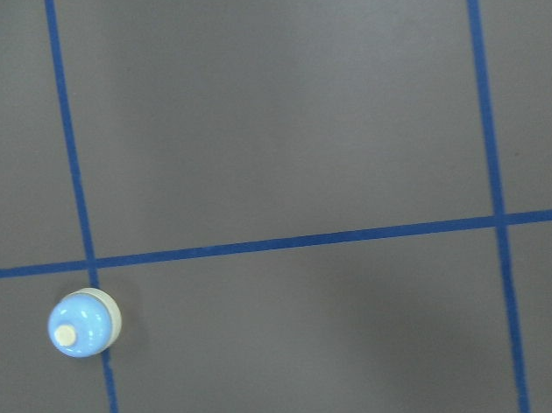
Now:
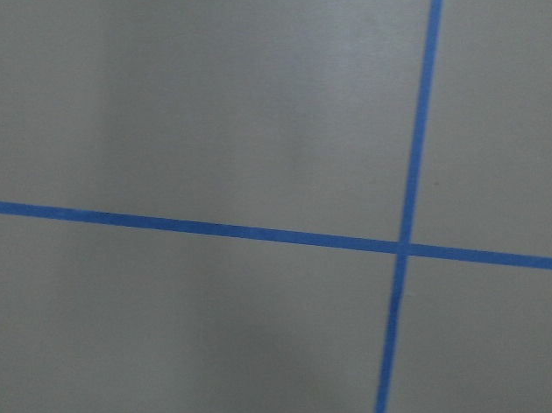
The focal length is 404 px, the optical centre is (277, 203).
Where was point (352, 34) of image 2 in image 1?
[376, 45]
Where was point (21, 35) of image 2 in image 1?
[100, 115]
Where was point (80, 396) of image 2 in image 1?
[209, 397]
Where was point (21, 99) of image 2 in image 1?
[112, 167]
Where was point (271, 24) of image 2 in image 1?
[301, 54]
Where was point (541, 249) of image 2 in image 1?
out of view
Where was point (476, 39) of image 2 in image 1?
[495, 20]
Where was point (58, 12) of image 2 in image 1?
[124, 89]
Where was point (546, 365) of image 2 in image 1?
out of view
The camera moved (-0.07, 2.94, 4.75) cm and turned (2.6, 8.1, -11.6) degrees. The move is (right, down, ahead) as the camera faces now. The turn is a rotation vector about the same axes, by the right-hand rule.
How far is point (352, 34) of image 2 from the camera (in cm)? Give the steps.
Same point in image 1: (376, 45)
Lens distortion: small
With the camera's turn undone = (376, 45) rotated by (-2.6, -8.1, 11.6) degrees = (343, 86)
Disparity in y = 86 - 34 = 52 px
Pixels from centre = 86 - 203 = -117 px
Depth = (focal length * move down - pixels from centre * move ahead) / disparity = (404 * 2.94 - (-117) * 4.75) / 52 = (1187.76 - (-555.75)) / 52 = 1743.51 / 52 = 33.5 cm
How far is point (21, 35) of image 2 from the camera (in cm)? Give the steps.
Same point in image 1: (100, 115)
Lens distortion: small
With the camera's turn undone = (100, 115) rotated by (-2.6, -8.1, 11.6) degrees = (51, 87)
Disparity in y = 87 - 35 = 52 px
Pixels from centre = 87 - 203 = -116 px
Depth = (focal length * move down - pixels from centre * move ahead) / disparity = (404 * 2.94 - (-116) * 4.75) / 52 = (1187.76 - (-551)) / 52 = 1738.76 / 52 = 33.4 cm
